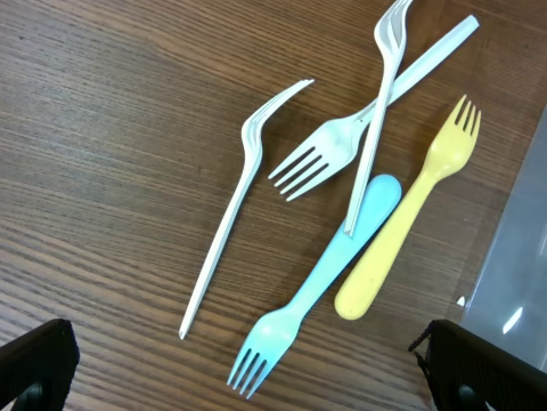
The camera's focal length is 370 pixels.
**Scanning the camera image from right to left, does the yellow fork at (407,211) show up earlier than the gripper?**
yes

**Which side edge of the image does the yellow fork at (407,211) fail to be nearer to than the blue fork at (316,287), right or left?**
left

